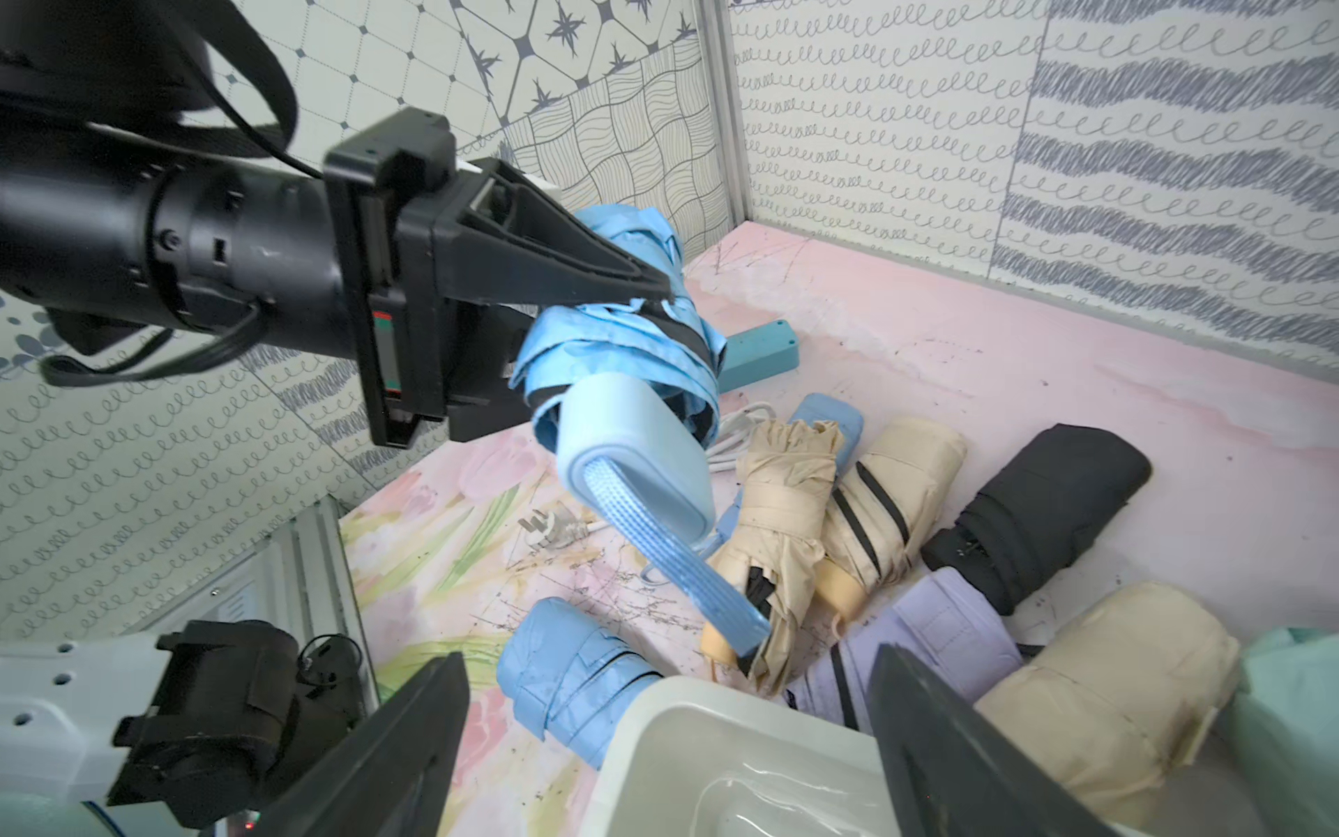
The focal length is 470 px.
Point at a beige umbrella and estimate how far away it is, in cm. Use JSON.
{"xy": [769, 556], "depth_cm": 31.3}
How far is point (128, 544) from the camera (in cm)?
48.3
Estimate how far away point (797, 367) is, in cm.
52.4
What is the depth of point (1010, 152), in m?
0.47
